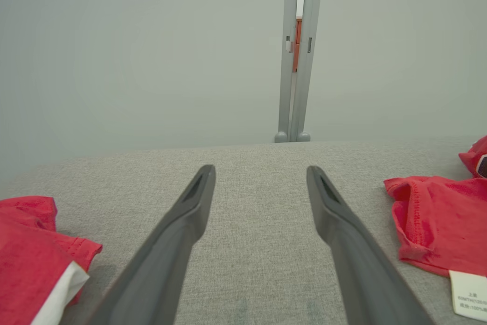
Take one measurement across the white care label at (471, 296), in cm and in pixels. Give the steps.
Physical size: about 3.1 cm
Opposite edges: (469, 273), (474, 319)
Size in pixels = sqrt((474 - 469)^2 + (319 - 273)^2) = 46 px
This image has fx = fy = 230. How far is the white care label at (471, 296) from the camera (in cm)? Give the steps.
Depth = focal length * physical size / size in pixels = 230 * 3.1 / 46 = 15.5 cm
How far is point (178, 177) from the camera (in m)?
0.291
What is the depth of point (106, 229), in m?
0.220
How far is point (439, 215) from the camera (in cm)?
19.9
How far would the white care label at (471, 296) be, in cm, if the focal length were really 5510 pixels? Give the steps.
Depth = focal length * physical size / size in pixels = 5510 * 3.1 / 46 = 371.3 cm
